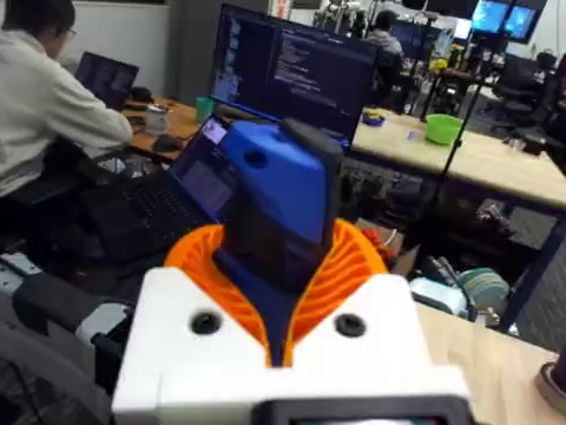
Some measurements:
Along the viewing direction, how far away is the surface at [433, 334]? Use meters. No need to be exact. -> 0.84 meters
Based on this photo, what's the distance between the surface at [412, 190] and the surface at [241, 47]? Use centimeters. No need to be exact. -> 179 centimeters
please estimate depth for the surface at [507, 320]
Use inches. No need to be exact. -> 79 inches
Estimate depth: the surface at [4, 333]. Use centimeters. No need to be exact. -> 47 centimeters
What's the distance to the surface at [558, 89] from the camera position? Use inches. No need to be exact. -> 212 inches
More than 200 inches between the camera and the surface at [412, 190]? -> No
